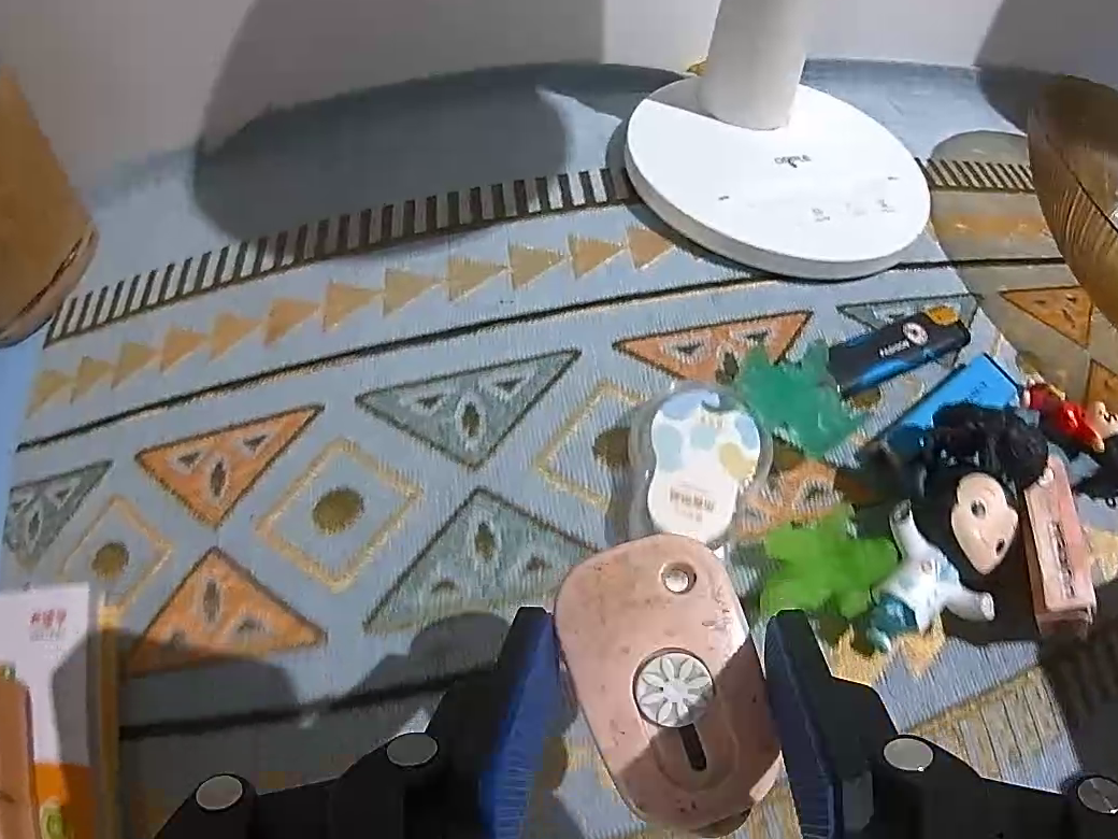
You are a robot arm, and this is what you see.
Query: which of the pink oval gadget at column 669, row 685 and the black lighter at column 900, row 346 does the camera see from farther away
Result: The black lighter lies farther out.
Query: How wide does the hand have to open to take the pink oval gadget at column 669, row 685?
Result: Approximately 1.3 inches.
